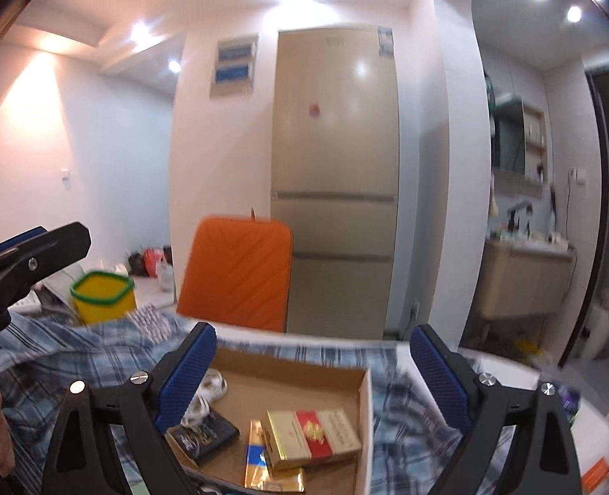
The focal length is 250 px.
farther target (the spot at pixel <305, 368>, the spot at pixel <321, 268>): the spot at pixel <321, 268>
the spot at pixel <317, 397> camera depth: 0.282m
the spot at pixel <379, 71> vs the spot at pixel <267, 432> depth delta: 0.652m
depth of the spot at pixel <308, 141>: 0.950m
